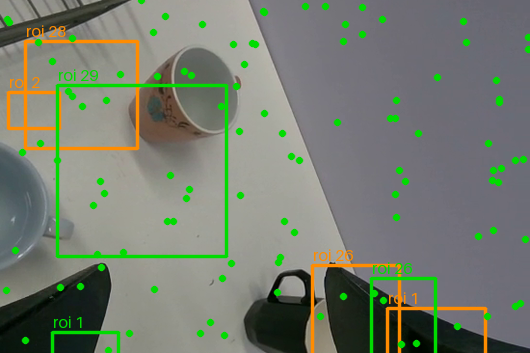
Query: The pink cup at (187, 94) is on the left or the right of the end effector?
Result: left
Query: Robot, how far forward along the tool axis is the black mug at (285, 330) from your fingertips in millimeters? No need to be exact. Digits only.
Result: 111
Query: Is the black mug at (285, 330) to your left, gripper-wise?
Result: No
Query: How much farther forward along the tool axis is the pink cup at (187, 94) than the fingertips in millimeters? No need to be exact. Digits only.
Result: 275
